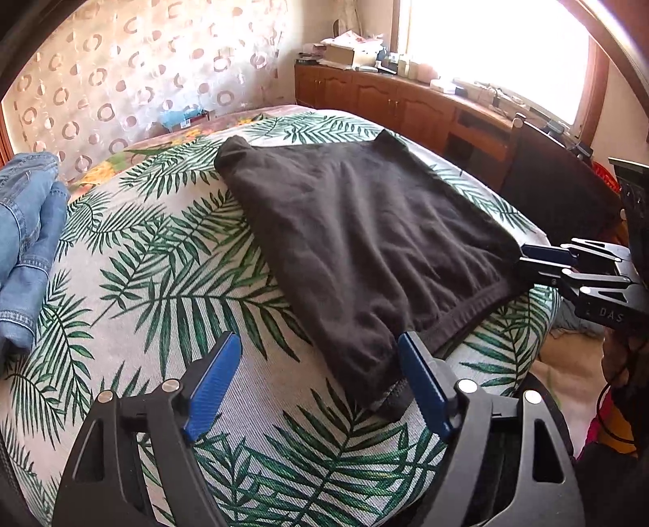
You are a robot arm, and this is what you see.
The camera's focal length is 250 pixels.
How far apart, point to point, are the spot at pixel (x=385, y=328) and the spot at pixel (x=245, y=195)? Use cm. 13.7 centimeters
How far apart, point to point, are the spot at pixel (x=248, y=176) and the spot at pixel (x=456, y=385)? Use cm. 19.4 centimeters
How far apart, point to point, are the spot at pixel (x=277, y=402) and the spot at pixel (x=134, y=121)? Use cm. 189.5 centimeters
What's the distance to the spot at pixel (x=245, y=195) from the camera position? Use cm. 17.9 centimeters
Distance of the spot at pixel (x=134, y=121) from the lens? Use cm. 109.7 centimeters
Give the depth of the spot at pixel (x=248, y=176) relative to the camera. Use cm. 18.7 centimeters
